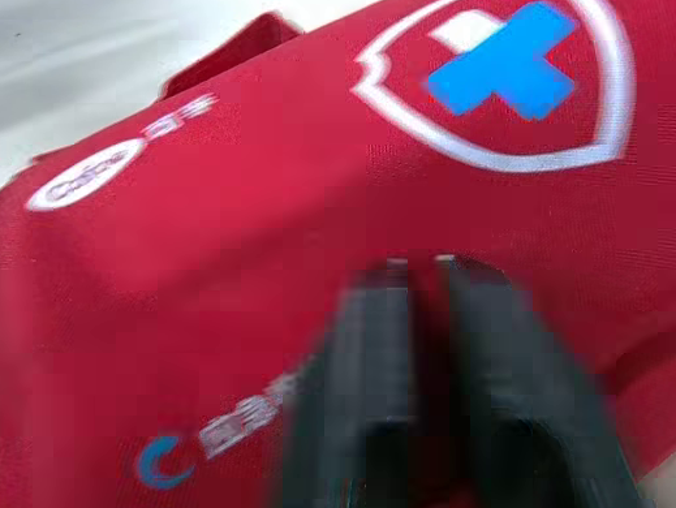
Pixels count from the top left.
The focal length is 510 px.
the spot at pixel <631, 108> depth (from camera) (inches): 4
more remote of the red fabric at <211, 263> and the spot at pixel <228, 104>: spot at pixel <228, 104>
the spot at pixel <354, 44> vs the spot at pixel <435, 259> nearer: spot at pixel <435, 259>
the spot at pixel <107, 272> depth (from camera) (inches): 5
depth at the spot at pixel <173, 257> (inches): 4
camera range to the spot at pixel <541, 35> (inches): 5
